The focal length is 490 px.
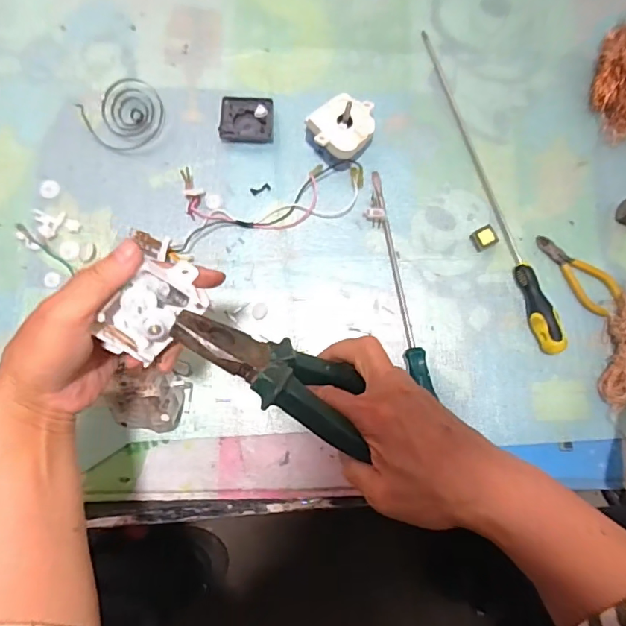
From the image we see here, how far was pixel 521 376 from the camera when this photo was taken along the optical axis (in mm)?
497

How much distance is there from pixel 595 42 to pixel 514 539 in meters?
0.541

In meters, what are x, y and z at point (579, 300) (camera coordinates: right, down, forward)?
(0.280, -0.013, 0.503)

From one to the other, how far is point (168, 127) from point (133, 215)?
10.4 cm

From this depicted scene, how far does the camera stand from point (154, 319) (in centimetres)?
31.1

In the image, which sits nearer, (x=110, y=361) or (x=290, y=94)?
(x=110, y=361)

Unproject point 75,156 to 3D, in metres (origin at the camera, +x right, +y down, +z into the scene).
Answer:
(-0.254, -0.168, 0.536)

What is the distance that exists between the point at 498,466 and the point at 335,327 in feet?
0.796

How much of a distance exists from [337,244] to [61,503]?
1.087 ft

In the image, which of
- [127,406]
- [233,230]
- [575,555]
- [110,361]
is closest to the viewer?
[575,555]

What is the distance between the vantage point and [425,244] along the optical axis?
1.691 ft

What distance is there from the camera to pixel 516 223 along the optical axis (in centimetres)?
51.7

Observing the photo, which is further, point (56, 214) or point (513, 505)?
point (56, 214)

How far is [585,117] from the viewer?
0.529m

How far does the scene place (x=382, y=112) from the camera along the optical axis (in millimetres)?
537

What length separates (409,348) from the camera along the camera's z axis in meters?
0.495

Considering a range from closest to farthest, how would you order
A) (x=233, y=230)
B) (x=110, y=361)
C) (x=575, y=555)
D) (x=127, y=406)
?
(x=575, y=555) < (x=110, y=361) < (x=127, y=406) < (x=233, y=230)

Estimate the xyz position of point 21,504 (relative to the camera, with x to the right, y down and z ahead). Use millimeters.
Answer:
(-166, 109, 293)

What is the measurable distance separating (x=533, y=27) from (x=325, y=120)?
0.278 m

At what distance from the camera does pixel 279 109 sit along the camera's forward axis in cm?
53.8

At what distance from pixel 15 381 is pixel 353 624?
621 mm

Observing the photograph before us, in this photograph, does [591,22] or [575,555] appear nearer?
[575,555]

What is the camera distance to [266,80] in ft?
1.786
